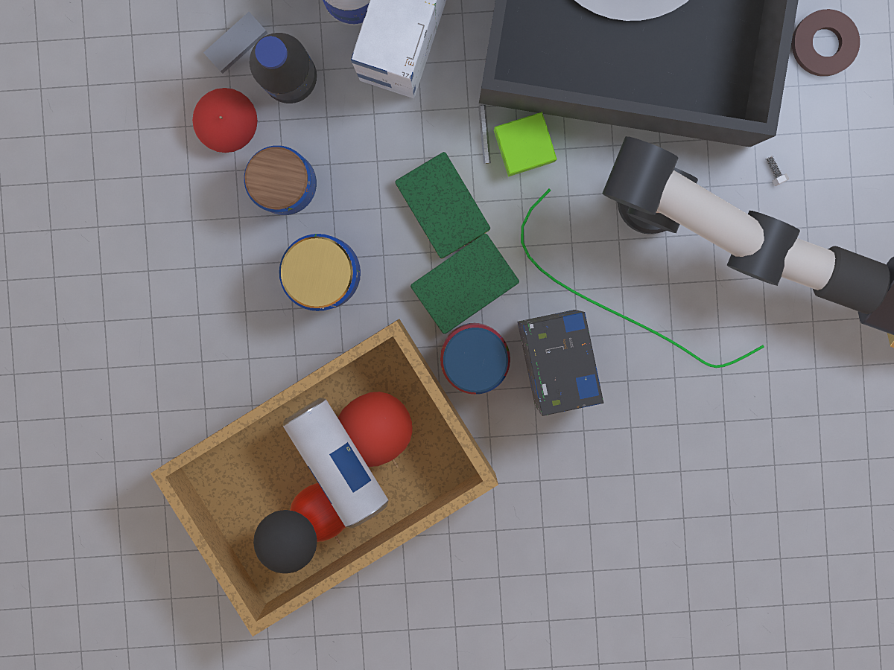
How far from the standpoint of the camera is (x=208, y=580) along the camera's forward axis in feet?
7.143

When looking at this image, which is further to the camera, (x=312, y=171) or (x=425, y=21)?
(x=312, y=171)

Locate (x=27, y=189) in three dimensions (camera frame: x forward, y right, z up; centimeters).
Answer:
(216.5, -45.7, 15.9)

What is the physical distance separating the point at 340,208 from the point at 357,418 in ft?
0.786

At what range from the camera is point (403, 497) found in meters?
2.172

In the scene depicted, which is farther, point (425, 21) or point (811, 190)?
point (811, 190)

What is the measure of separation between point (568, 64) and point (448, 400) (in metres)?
0.389

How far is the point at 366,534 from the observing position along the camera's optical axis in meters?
2.173

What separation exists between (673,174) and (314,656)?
680mm

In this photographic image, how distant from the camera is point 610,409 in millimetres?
2172

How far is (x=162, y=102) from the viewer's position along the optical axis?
216.3 cm

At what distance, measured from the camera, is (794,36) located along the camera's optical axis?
2146 mm

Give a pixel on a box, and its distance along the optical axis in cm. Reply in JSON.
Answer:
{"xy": [560, 362], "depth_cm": 200.4}

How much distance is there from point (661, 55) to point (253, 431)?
605mm

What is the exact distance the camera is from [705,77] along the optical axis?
215.9 cm

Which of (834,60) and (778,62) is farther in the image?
(834,60)

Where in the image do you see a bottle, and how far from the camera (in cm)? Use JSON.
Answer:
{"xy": [283, 68], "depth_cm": 196.9}

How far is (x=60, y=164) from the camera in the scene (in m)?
2.165

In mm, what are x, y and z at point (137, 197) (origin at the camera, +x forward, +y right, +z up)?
(2166, -338, 150)
